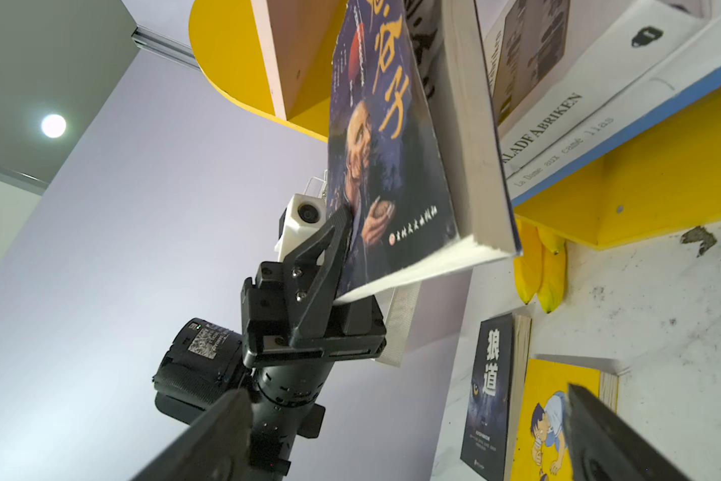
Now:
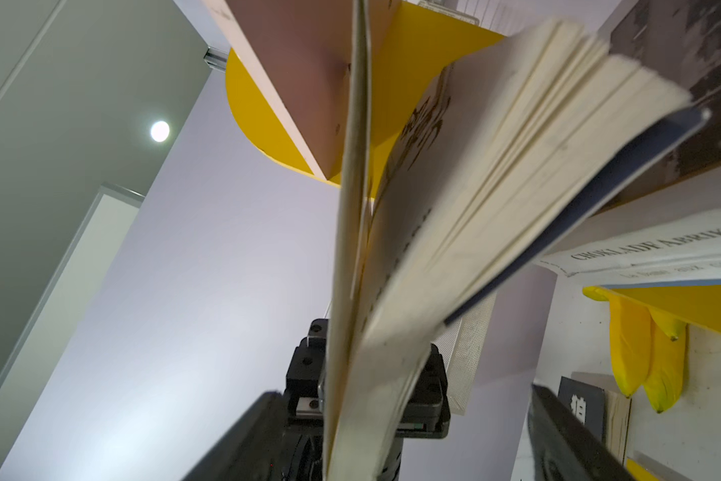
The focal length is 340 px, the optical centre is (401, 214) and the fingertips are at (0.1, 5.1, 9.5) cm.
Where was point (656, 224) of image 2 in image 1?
[526, 113]
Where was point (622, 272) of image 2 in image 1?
[515, 179]
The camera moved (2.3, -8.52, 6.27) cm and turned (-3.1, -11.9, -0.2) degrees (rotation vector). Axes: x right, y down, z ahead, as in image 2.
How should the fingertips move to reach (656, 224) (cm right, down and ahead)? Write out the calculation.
Same point in image 1: (526, 113)
Lens distortion: small, but non-square pixels can throw off triangulation
Estimated depth: about 15.6 cm
Right of the camera = (x - centre x) * depth / focal length = (656 - 401) * 15.6 / 340 = 11.7 cm
Down from the camera = (y - centre y) * depth / focal length = (224 - 214) * 15.6 / 340 = 0.5 cm
From the fingertips = (right, down, depth) - fingertips = (11.7, 0.5, 15.6) - (0.1, 5.1, 9.5) = (11.6, -4.6, 6.1) cm
Is that point where the fingertips would close? no
